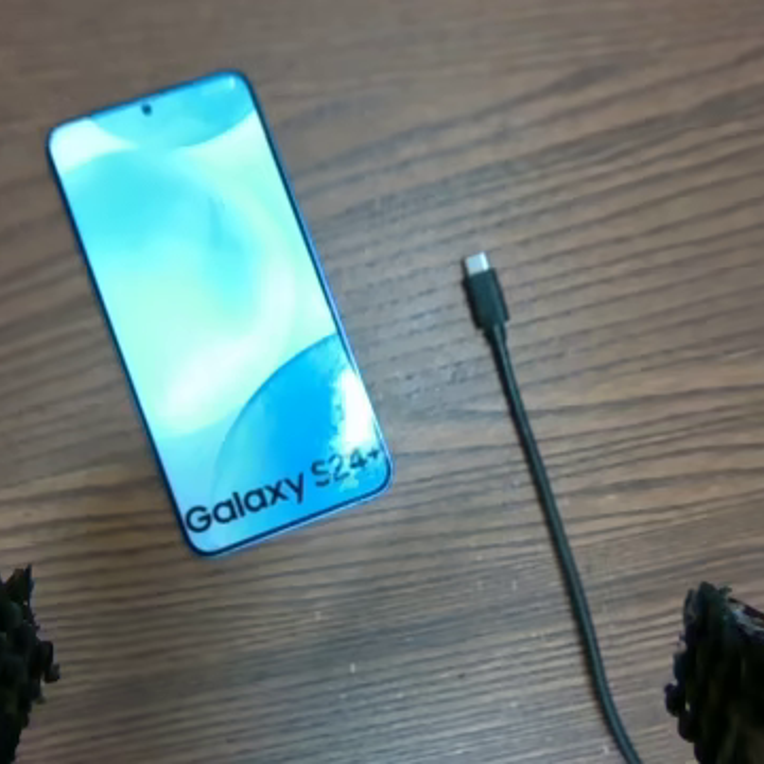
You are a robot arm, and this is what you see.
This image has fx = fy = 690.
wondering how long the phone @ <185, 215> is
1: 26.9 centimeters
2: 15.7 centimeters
2
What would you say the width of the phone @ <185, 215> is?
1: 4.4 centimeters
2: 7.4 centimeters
2
